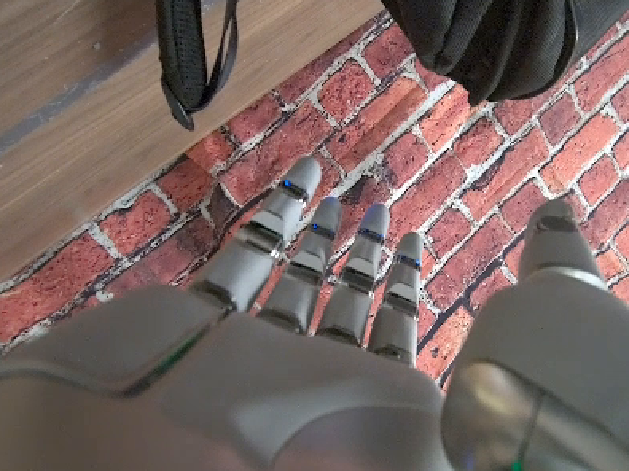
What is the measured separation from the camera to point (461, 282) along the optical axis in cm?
59.0

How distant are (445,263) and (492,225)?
11.1cm

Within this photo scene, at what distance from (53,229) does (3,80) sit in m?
0.315

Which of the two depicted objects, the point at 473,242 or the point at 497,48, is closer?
the point at 497,48

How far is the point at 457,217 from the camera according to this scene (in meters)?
0.586

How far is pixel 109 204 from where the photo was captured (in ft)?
1.918

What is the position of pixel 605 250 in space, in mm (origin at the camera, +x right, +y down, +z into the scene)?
(564, 26, 591)

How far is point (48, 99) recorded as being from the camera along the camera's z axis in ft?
1.028

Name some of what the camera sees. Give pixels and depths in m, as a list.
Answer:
- backpack strap [195, 34]: 0.256 m

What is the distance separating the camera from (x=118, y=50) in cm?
30.7

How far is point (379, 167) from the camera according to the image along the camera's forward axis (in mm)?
564

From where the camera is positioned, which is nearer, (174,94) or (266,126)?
(174,94)

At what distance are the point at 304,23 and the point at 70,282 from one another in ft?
1.598

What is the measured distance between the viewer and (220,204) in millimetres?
571

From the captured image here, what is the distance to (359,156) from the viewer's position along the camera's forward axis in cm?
56.9

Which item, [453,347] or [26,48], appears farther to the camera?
[453,347]

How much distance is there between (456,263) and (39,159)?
54.6 centimetres

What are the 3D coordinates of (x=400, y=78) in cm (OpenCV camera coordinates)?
(14.2, -23.5, 56.7)
